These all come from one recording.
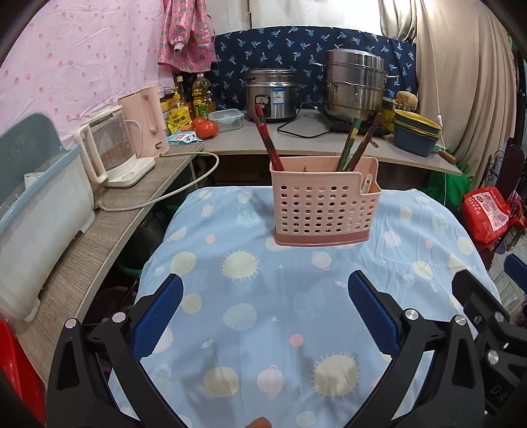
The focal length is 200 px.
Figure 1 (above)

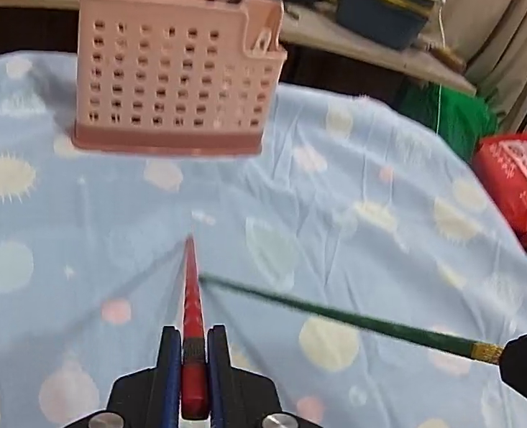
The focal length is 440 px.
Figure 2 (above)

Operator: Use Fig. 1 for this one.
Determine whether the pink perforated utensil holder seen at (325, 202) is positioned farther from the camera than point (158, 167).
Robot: No
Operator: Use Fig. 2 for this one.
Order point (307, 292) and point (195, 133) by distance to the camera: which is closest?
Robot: Point (307, 292) is nearer.
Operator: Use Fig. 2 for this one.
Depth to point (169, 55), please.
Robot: Close to 0.344 meters.
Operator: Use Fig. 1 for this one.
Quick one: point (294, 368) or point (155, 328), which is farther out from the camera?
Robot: Point (294, 368) is further.
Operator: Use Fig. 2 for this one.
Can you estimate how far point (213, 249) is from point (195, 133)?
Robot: Around 0.126 meters, point to point.
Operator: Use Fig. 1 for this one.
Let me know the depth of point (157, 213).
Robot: I'd say 0.625 meters.
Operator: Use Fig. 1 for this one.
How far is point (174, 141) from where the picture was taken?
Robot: Maybe 0.670 meters.
